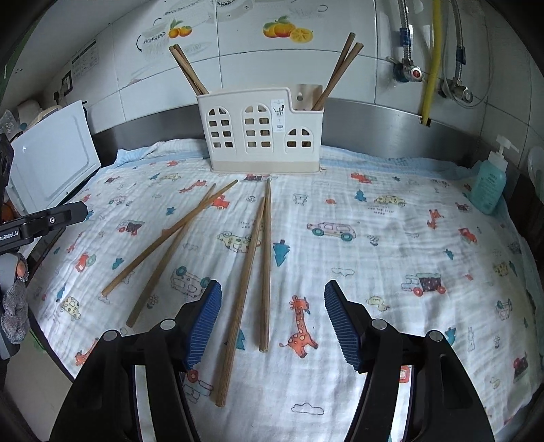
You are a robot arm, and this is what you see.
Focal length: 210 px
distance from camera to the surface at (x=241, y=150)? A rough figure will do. 32 centimetres from the camera.
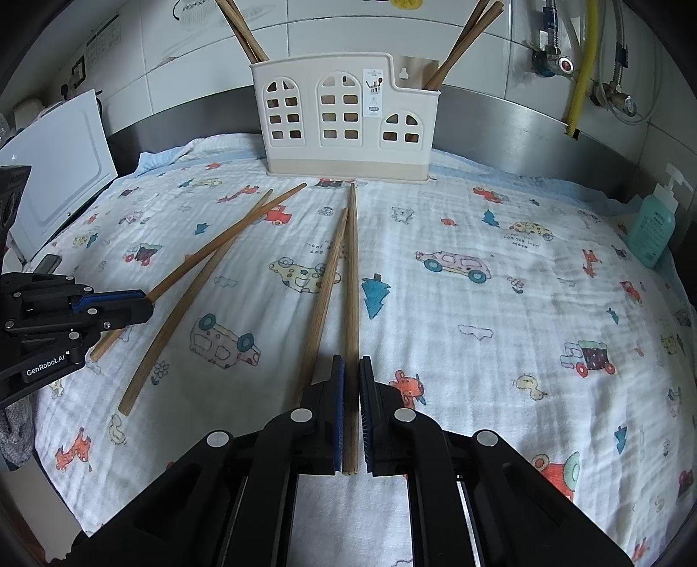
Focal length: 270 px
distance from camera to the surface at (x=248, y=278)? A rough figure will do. 17 centimetres from the camera.
